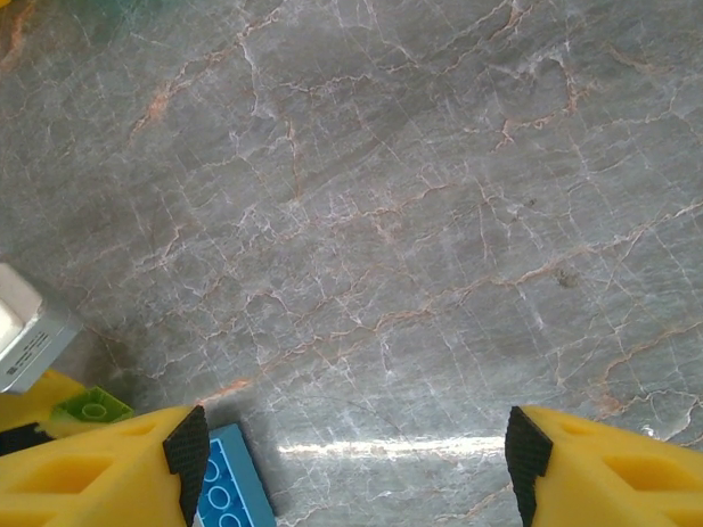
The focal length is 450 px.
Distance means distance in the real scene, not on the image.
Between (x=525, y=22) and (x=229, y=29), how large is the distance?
153 mm

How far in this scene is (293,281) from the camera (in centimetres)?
24.3

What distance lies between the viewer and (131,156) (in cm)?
26.3

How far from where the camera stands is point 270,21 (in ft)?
0.768

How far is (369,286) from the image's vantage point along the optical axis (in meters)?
0.233

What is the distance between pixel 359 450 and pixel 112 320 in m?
0.171

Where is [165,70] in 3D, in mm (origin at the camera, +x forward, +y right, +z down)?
(253, -106, -111)

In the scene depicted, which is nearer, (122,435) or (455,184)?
(122,435)

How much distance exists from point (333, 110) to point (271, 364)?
142 millimetres

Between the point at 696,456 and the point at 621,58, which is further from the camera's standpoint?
the point at 621,58

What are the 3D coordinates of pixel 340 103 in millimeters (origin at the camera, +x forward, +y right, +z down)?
(228, -6, -83)

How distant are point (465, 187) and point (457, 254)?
0.108ft

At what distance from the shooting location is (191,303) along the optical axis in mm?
261

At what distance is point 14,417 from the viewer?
0.231 metres

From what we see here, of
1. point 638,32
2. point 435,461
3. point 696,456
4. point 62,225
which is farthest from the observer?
point 62,225

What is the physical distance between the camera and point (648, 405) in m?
0.203

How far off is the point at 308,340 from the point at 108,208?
0.486 feet

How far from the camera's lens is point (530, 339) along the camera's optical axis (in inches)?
8.43

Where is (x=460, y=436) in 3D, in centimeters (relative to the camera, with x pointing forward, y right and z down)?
(22.7, 5.6, 8.8)

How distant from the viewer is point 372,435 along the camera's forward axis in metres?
0.239

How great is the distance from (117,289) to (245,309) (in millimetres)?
87

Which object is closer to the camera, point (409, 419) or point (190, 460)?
point (190, 460)

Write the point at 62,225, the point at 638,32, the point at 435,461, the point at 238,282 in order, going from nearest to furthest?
1. the point at 638,32
2. the point at 435,461
3. the point at 238,282
4. the point at 62,225
